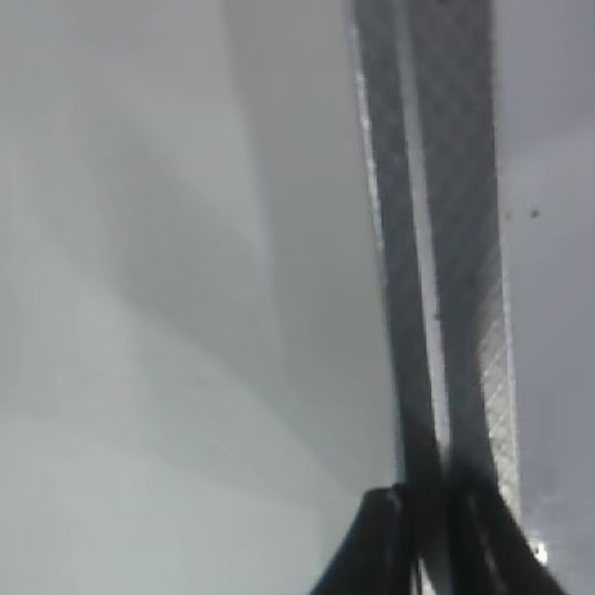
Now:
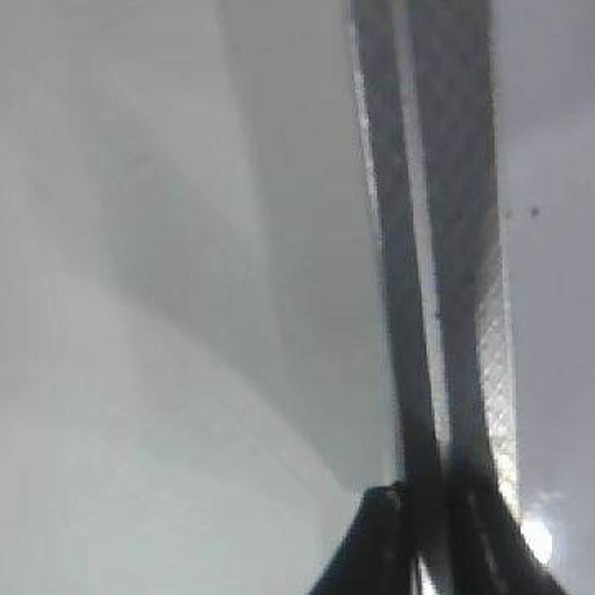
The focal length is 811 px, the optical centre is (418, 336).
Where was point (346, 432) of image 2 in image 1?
[347, 455]
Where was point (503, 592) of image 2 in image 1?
on the gripper
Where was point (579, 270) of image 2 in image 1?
[576, 297]
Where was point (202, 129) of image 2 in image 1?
[209, 161]
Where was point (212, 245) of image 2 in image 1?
[217, 273]
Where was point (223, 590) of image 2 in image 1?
out of view
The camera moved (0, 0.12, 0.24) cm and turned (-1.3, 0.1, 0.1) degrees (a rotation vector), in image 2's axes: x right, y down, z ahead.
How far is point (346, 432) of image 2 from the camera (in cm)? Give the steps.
Same point in image 1: (347, 455)
Lens distortion: small
Without the rotation = (347, 455) rotated by (1.3, -0.1, -0.1) degrees = (346, 436)
Parallax in y = 436 - 432 = 4 px, too small to triangulate
Depth ~ 13.4 cm
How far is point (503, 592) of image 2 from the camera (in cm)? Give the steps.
Same point in image 1: it moves with the camera, so can't triangulate
Depth ~ 8.7 cm
